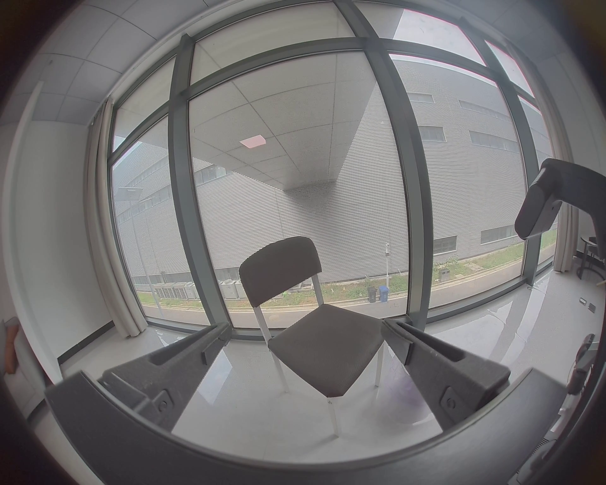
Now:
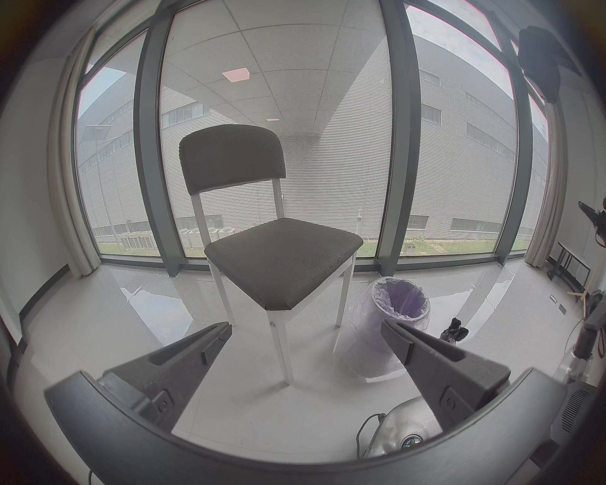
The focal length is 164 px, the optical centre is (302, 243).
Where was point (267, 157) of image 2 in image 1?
[305, 260]
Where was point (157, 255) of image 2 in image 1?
[205, 320]
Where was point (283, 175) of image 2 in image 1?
[319, 269]
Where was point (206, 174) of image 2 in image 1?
[262, 289]
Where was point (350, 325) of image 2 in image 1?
[386, 386]
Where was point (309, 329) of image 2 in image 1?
[352, 390]
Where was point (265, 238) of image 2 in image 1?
[314, 333]
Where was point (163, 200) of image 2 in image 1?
[211, 281]
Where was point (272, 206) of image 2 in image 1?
[310, 285]
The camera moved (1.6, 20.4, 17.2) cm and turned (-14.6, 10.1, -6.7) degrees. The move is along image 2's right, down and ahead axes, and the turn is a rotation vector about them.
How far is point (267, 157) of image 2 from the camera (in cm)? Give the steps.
Match in image 1: (305, 260)
Lens distortion: too large to triangulate
Depth ≈ 56.1 cm
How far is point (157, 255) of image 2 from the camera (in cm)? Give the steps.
Match in image 1: (205, 320)
Lens distortion: too large to triangulate
Depth ≈ 106.1 cm
